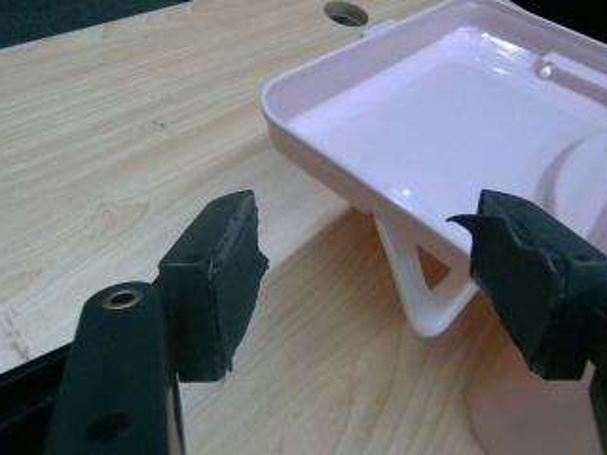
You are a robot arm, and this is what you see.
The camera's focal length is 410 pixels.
How far away does point <478, 345> sit from the point where this was shot?
Options: 24.4 centimetres | 36.7 centimetres
24.4 centimetres
How far away does point <35, 127> sit from the point where this was shot?
Options: 28.8 centimetres | 48.8 centimetres
28.8 centimetres
How far away does point <200, 40> sit from the point where this was shot?
Options: 20.9 centimetres | 65.1 centimetres | 11.9 centimetres | 36.9 centimetres
36.9 centimetres
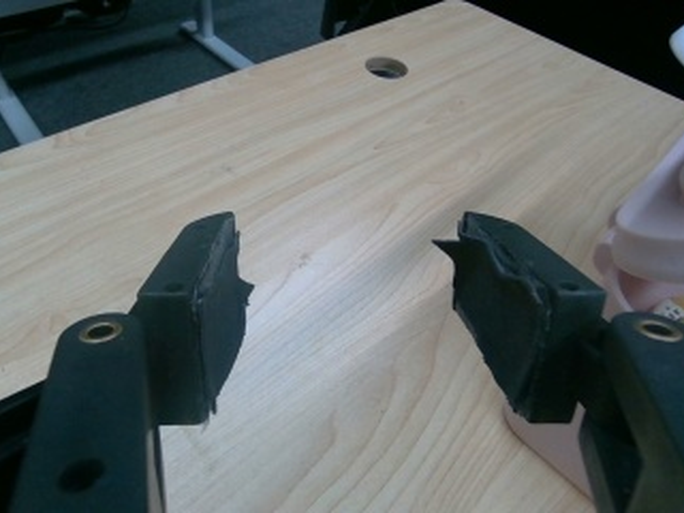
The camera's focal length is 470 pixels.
How far away does point <437, 270> sit from the point where this was shot?
Options: 19.5 centimetres | 112.3 centimetres | 62.6 centimetres | 34.9 centimetres
34.9 centimetres
How far away does point <567, 328> sit from the point where this was shot?
Options: 5.0 centimetres | 7.8 centimetres
7.8 centimetres
How far away does point <131, 67> sit from the point where this was shot?
Options: 37.1 centimetres | 77.9 centimetres | 163.9 centimetres | 17.6 centimetres
163.9 centimetres
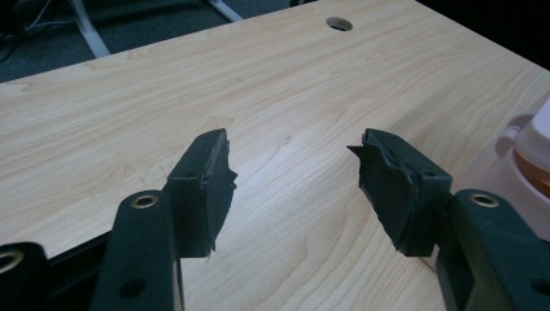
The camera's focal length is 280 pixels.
How far away does point <358, 141> sit from the point where this was shot?
Options: 33.5 centimetres | 22.8 centimetres | 15.5 centimetres
33.5 centimetres
How far away does point <253, 148> sit from the point where this was shot?
Options: 17.4 centimetres | 30.8 centimetres
30.8 centimetres
How far away does point <322, 104> sit from the point where this was shot?
Options: 19.0 centimetres | 36.8 centimetres
36.8 centimetres
